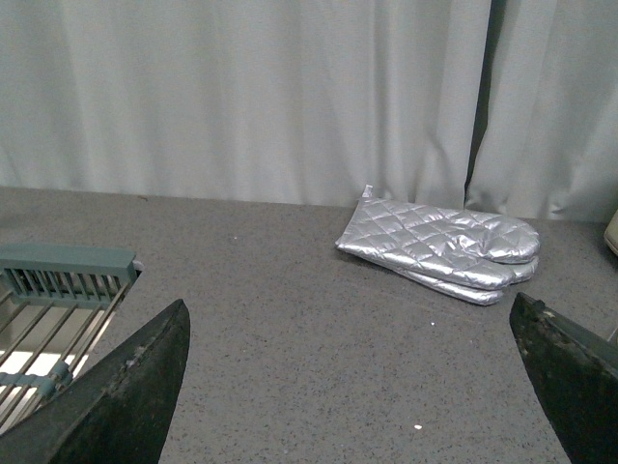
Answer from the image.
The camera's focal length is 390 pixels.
camera to the spot at (397, 382) distance pls
Reply in plain English.
=> That's 0.377 meters.
The spot at (397, 382) and the spot at (491, 230): distance? Reply in plain English.
=> Roughly 0.277 meters in a straight line.
Between the spot at (520, 180) and the spot at (200, 306), how far is it? Reply in plain English.
=> Best guess: 0.527 meters.
Checking: how far is the spot at (200, 306) from my camera right now? Reply in plain English.
=> That's 0.452 meters.
How far is it from the spot at (229, 237) over to the spot at (178, 382)? Reply in plain English.
=> Approximately 0.488 meters.
camera to the spot at (491, 230) distance pls
Reply in plain English.
=> The depth is 0.537 meters.
